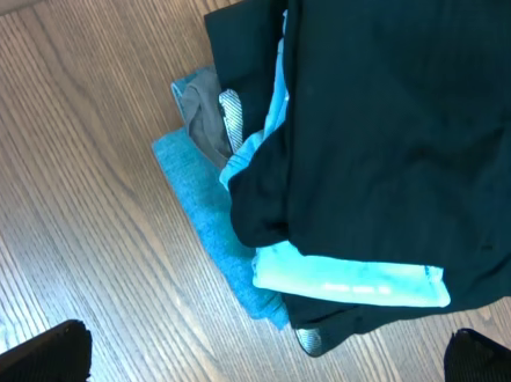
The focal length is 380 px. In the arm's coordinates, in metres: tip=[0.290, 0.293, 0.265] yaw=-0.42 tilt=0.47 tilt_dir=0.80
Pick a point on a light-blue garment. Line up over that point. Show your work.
Light-blue garment: at (314, 277)
Where the gripper would land: (222, 243)
Offset right in the image ~ 0.064 m
Offset up in the image ~ -0.020 m
Image right, in the arm's axes = (cos(yaw), sin(yaw)) = (cos(-0.42), sin(-0.42)) = (0.913, -0.408)
Image up, in the arm's axes = (-sin(yaw), cos(yaw)) = (0.408, 0.913)
Move = offset right * image right + offset up * image up = 0.064 * (0.913, -0.408) + (-0.020) * (0.408, 0.913) = (0.050, -0.044) m
Target = tip + move = (0.290, 0.293) + (0.050, -0.044) = (0.340, 0.249) m
Distance to move = sqrt(0.050**2 + (-0.044)**2) = 0.067 m
Lined up before the move (within 0.02 m)? 0.067 >= 0.02, so no
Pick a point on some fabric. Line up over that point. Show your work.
Fabric: at (198, 102)
Where the gripper would land: (222, 243)
Offset right in the image ~ -0.021 m
Offset up in the image ~ 0.116 m
Image right, in the arm's axes = (cos(yaw), sin(yaw)) = (cos(-0.42), sin(-0.42)) = (0.913, -0.408)
Image up, in the arm's axes = (-sin(yaw), cos(yaw)) = (0.408, 0.913)
Move = offset right * image right + offset up * image up = -0.021 * (0.913, -0.408) + 0.116 * (0.408, 0.913) = (0.028, 0.114) m
Target = tip + move = (0.290, 0.293) + (0.028, 0.114) = (0.318, 0.407) m
Distance to move = sqrt(0.028**2 + 0.114**2) = 0.117 m
Lined up before the move (within 0.02 m)? 0.117 >= 0.02, so no
